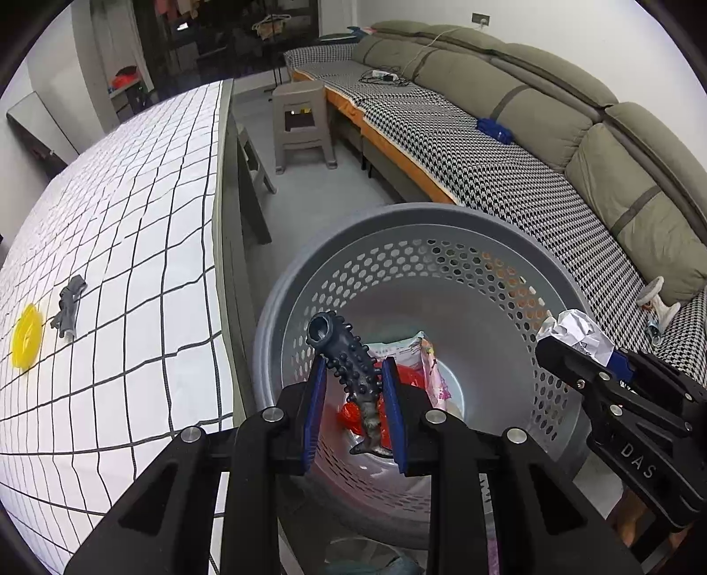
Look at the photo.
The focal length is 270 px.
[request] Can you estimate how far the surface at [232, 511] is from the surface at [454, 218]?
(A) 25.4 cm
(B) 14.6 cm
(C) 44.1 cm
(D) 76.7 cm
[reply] A
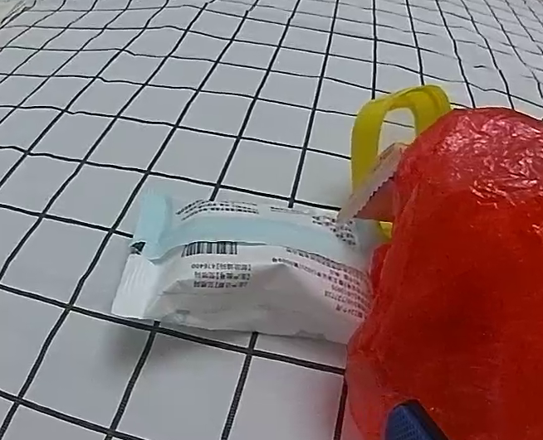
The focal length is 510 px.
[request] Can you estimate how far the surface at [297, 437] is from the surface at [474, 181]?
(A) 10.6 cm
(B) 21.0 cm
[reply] A
